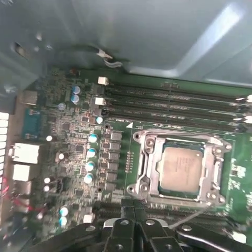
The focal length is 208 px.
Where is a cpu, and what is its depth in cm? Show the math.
Position in the image: (181, 170)
Edge pixels: (156, 167), (201, 173)
Size in the image = √((201 − 156)² + (173 − 167)²) = 45 px
Actual size ≈ 4.6 cm
Depth = focal length × actual size / size in the image = 208 × 4.6 / 45 = 21.3 cm
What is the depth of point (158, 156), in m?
0.212
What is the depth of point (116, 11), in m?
0.115
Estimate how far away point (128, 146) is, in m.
0.219
